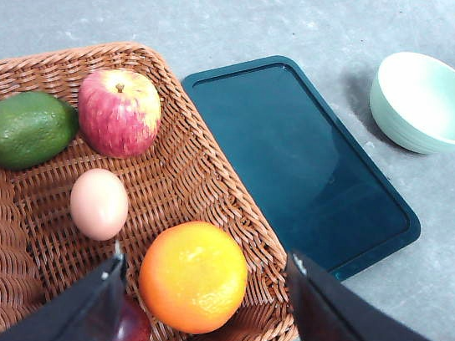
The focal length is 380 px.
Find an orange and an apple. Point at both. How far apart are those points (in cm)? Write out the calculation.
Orange: pixel (194, 269), depth ≈ 25.4 cm
Apple: pixel (120, 112), depth ≈ 30.3 cm
Difference in the image plane ≈ 12.9 cm
Depth difference = 30.3 - 25.4 = 4.9 cm
Distance = √(difference in the image plane² + depth difference²) = √(12.9² + 4.9²) = 13.8 cm
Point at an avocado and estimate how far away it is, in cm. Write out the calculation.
Location: (27, 127)
Edges: (11, 97), (37, 164)
Apparent size = √((37 - 11)² + (164 - 97)²) = 72 px
Physical size ≈ 5.6 cm
Distance = focal length · physical size / apparent size = 380 · 5.6 / 72 = 29.6 cm
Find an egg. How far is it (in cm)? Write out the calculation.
Location: (99, 200)
Edges: (99, 169), (99, 240)
Apparent size = 240 - 169 = 71 px
Physical size ≈ 5.6 cm
Distance = focal length · physical size / apparent size = 380 · 5.6 / 71 = 30.0 cm
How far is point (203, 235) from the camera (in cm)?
27.0
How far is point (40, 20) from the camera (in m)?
0.446
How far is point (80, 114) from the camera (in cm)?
31.5
